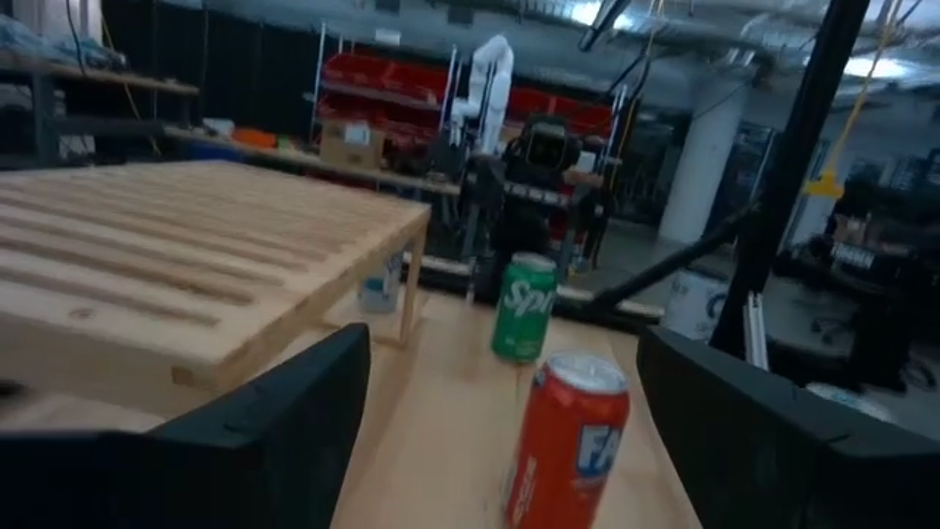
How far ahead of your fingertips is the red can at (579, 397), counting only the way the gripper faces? 0.148 meters
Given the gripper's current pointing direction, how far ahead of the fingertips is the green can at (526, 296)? 0.412 meters
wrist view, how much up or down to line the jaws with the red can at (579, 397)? down 0.115 meters
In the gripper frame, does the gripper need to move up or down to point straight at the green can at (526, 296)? down
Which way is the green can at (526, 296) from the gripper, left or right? right
